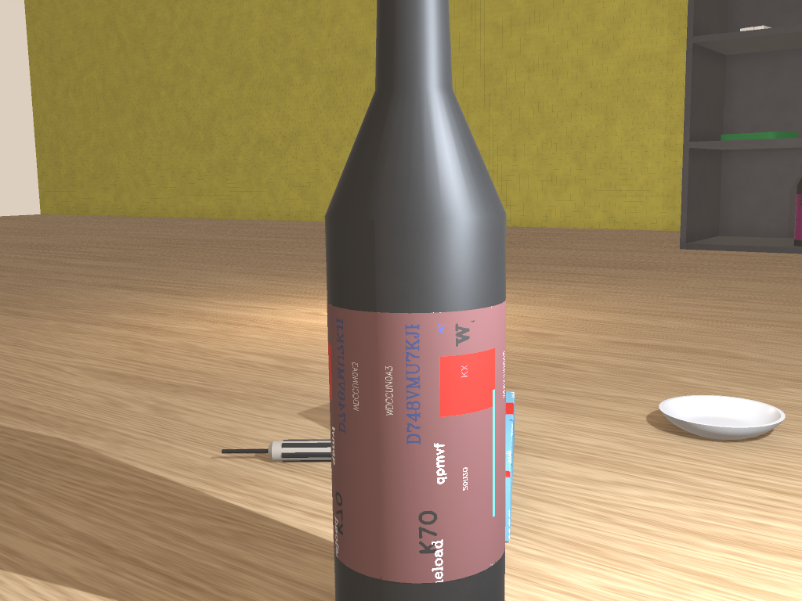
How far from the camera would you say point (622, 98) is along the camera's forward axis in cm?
298.5

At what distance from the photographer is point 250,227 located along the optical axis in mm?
3518

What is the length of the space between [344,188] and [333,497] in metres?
0.13

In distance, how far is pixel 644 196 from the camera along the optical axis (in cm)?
298.3

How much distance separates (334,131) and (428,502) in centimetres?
354.9

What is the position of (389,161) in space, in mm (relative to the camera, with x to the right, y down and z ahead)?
(-4, -54, 327)

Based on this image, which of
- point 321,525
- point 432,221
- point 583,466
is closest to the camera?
point 432,221

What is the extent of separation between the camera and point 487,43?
3269 millimetres

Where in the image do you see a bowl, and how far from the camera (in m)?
(721, 416), 0.689 m

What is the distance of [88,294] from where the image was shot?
151.5cm

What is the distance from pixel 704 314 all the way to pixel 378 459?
3.198 ft

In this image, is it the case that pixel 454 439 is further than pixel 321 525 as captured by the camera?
No

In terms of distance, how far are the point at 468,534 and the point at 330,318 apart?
4.12 inches

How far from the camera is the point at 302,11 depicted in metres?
3.79

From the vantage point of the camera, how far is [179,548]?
1.537 ft

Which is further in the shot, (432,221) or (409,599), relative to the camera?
(409,599)

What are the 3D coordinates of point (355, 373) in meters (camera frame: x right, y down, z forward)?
(-0.018, 0.029, 0.337)

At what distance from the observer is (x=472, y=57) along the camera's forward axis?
3315 millimetres
